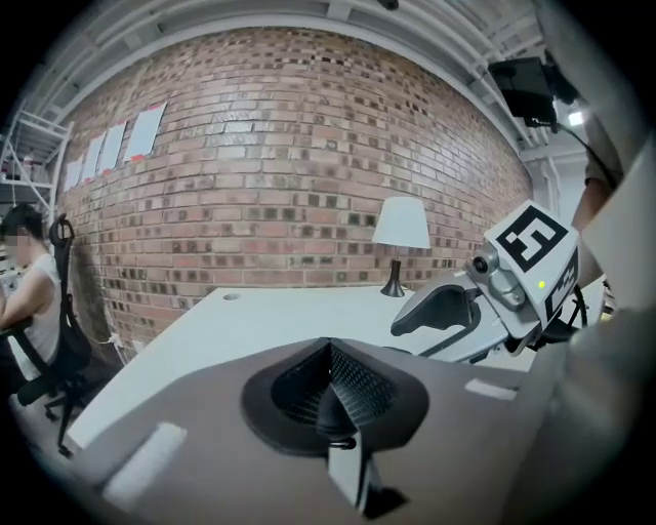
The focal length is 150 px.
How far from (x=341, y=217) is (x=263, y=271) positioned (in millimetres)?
363

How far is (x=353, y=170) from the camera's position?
56.9 centimetres

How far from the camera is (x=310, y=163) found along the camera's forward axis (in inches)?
20.80

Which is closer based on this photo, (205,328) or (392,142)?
(205,328)

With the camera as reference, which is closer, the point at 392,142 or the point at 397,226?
the point at 397,226

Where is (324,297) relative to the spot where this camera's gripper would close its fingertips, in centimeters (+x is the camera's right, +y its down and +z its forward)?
(-1.9, 6.8, 40.6)

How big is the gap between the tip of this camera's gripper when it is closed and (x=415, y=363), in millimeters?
61

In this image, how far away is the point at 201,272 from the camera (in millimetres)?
498

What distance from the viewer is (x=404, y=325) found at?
164 mm

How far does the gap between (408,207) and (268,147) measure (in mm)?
555

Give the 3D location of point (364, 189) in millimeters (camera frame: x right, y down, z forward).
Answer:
(151, -302, 591)

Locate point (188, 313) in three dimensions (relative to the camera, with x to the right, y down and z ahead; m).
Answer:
(-0.372, 0.136, 0.318)

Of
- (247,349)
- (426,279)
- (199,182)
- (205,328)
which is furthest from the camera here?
(426,279)

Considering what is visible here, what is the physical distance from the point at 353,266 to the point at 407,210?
0.298 m

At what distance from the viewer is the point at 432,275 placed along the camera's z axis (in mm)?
750

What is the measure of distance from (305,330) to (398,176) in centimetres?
71.9

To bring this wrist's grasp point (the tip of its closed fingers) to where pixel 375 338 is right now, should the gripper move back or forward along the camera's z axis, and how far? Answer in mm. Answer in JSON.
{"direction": "forward", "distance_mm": 192}

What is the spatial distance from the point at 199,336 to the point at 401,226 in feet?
2.002

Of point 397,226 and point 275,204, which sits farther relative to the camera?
point 275,204

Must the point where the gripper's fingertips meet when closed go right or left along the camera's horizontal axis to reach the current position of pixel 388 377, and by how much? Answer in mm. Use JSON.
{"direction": "right", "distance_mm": 17}

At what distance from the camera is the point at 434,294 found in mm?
154

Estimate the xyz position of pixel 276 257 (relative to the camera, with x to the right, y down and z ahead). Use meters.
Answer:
(-0.192, -0.017, 0.559)

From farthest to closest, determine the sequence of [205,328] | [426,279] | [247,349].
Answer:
[426,279], [205,328], [247,349]

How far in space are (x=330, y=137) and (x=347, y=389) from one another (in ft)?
2.409

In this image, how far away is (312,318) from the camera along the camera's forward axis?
0.382m

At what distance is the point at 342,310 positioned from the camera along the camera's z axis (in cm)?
43.3

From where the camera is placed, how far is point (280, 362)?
0.216ft
